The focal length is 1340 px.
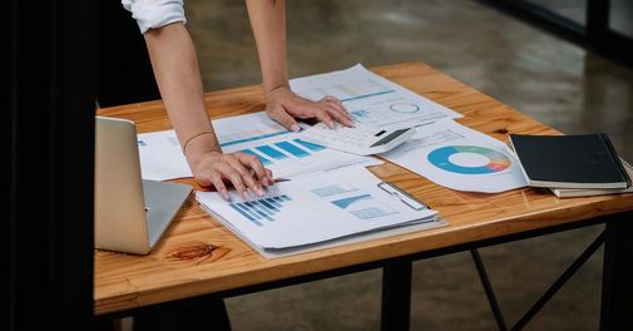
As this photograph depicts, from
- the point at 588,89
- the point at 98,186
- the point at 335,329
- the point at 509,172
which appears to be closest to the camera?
the point at 98,186

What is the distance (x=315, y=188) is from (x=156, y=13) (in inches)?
14.3

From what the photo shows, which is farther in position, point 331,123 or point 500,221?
point 331,123

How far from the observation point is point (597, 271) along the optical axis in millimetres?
3538

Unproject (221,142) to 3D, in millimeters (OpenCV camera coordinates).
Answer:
(-163, -40, 2281)

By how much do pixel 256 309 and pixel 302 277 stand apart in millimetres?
1561

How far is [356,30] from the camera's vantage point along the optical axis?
549 centimetres

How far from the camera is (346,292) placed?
11.3ft

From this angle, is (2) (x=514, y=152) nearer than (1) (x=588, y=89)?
Yes

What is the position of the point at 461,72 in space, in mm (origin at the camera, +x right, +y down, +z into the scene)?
(542, -348, 4988)

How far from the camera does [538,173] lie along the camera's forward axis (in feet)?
6.74

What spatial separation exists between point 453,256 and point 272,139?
4.90ft

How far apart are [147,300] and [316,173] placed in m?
0.48

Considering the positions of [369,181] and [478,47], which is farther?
[478,47]

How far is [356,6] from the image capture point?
5.83 meters

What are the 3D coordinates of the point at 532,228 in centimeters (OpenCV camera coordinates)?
(32, 9, 198)

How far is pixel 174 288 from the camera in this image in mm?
1734

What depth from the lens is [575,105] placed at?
4.65m

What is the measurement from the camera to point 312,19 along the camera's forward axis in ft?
18.5

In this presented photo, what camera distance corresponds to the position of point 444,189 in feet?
6.78

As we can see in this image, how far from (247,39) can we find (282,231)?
141 inches

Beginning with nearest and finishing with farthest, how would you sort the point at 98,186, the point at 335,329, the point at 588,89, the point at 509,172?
1. the point at 98,186
2. the point at 509,172
3. the point at 335,329
4. the point at 588,89

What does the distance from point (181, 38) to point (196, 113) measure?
0.39 ft
